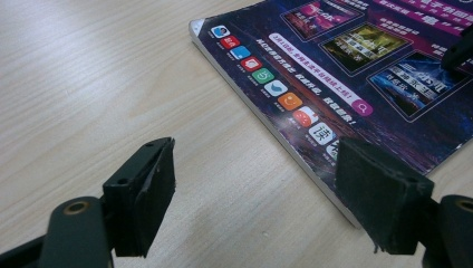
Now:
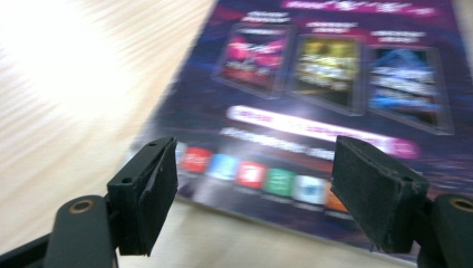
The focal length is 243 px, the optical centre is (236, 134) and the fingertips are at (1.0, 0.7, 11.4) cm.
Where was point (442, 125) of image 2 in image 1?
[412, 116]
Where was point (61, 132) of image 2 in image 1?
[91, 104]
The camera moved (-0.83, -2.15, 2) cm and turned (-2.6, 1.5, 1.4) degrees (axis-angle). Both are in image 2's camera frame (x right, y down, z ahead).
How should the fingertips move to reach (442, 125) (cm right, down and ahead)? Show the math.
Same point in image 1: (412, 116)
Lens distortion: small
With the camera's turn undone = (412, 116) rotated by (2.6, -1.5, -1.4) degrees = (403, 101)
Disparity in x = 403 - 442 = -39 px
Pixels from centre = 403 - 236 = 167 px
Depth = (focal length * move right - pixels from centre * move ahead) / disparity = (243 * (-0.83) - 167 * 2) / (-39) = (-201.69 - 334) / (-39) = -535.69 / (-39) = 13.7 cm
Right of the camera = (x - centre x) * depth / focal length = (442 - 236) * 13.7 / 243 = 11.6 cm
Down from the camera = (y - centre y) * depth / focal length = (125 - 134) * 13.7 / 243 = -0.5 cm
Offset = (right, down, depth) - fingertips = (11.6, -0.5, 13.7) - (1.0, 0.7, 11.4) = (10.6, -1.2, 2.3) cm
Between the fingers? no
